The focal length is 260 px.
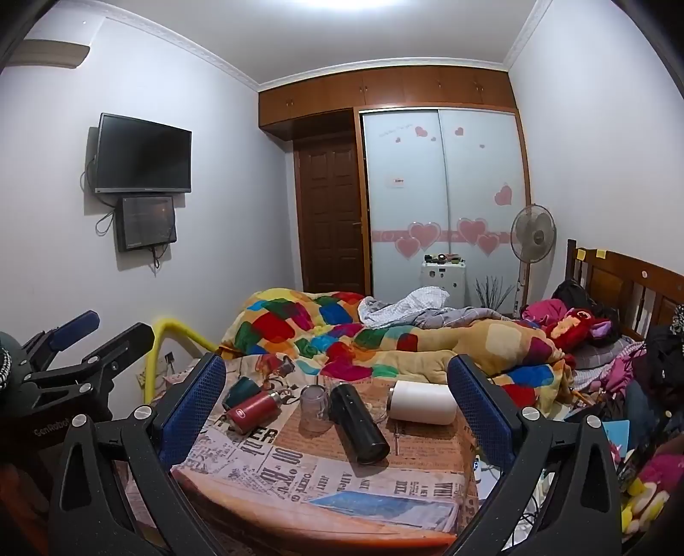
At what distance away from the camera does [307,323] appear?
1.15 m

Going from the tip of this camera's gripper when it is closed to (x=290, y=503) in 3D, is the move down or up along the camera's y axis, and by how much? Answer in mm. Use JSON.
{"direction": "down", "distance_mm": 322}

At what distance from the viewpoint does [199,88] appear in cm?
141.8

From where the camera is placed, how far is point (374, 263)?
2.38m

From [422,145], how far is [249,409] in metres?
2.31

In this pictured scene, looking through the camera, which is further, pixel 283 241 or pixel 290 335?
pixel 283 241

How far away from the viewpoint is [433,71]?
5.636 ft

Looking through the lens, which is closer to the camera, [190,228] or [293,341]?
[293,341]

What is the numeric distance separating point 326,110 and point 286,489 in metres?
2.63

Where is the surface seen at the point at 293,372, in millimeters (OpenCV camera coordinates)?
(-127, 278, 784)

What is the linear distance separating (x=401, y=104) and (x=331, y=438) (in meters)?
2.45

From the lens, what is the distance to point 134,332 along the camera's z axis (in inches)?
4.71

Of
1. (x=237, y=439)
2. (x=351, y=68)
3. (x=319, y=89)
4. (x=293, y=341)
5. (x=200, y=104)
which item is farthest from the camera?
(x=319, y=89)

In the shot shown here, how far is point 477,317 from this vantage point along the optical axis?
915 millimetres

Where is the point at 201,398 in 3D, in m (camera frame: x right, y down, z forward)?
(-0.052, 0.045, 0.087)

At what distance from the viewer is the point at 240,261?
2.21 metres

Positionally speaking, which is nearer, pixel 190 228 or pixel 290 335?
pixel 290 335

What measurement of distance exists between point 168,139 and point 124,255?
2.476 feet

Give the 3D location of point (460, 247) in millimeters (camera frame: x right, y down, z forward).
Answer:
(1097, -307, 2103)

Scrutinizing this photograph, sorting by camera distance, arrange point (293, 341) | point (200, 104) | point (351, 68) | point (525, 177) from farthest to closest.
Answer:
point (351, 68) → point (525, 177) → point (200, 104) → point (293, 341)

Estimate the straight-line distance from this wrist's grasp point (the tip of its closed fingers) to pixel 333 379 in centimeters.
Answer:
70.0

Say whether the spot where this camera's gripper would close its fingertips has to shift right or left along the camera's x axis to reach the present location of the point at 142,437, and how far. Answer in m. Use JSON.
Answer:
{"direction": "left", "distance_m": 0.059}

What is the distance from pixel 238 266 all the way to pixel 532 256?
7.666 ft

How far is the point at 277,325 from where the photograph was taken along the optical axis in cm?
103.6

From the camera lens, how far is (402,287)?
2.34 meters

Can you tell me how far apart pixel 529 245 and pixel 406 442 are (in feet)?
5.56

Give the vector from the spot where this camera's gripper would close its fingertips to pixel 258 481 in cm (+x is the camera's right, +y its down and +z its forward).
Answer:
(-13.5, 31.6, 22.7)
